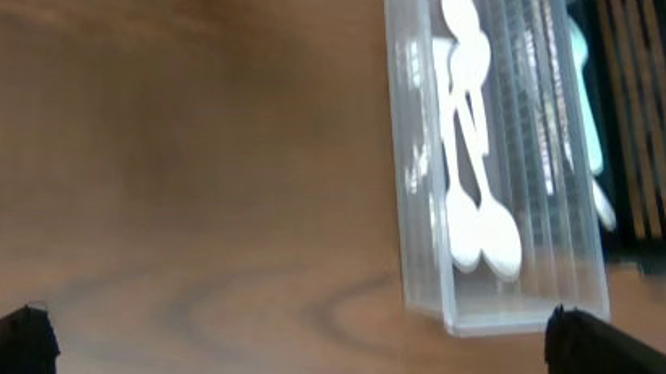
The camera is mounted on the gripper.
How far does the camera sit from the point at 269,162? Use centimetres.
Roughly 42.1 centimetres
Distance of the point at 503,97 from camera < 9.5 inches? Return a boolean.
False
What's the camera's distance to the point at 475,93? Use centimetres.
Roughly 48.4 centimetres
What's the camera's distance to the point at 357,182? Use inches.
Roughly 17.4 inches
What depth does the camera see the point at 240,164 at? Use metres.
Roughly 0.413 metres
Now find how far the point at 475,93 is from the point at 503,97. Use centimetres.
Roughly 2.4 centimetres
